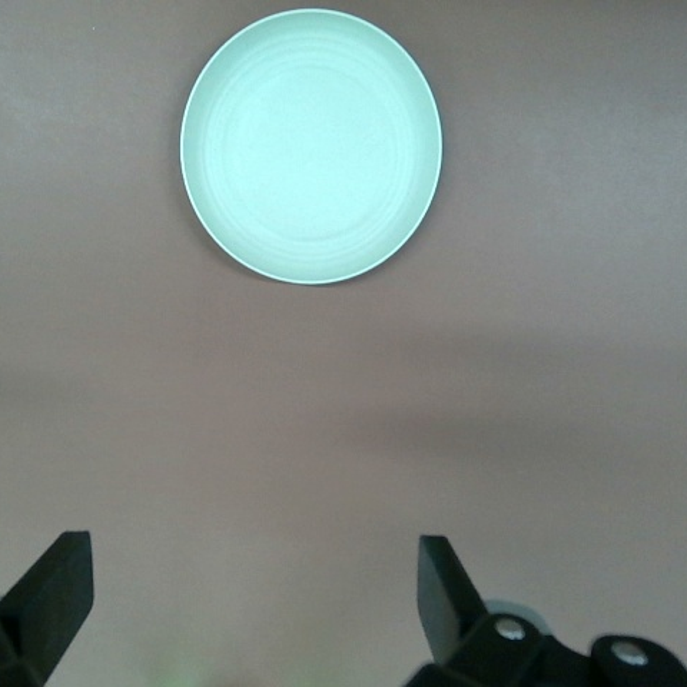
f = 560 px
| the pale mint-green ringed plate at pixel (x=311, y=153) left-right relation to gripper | right |
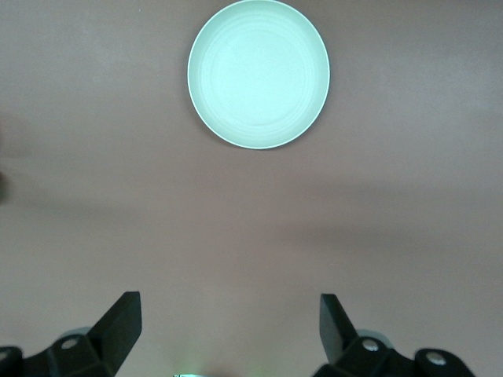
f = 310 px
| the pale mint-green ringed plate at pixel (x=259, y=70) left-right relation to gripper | right |
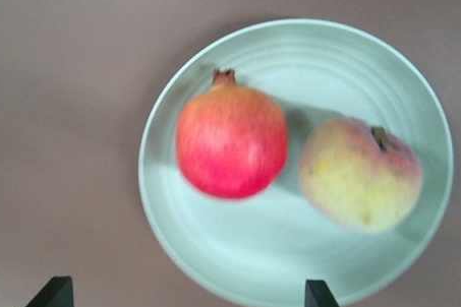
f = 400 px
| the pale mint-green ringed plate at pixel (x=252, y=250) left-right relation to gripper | right |
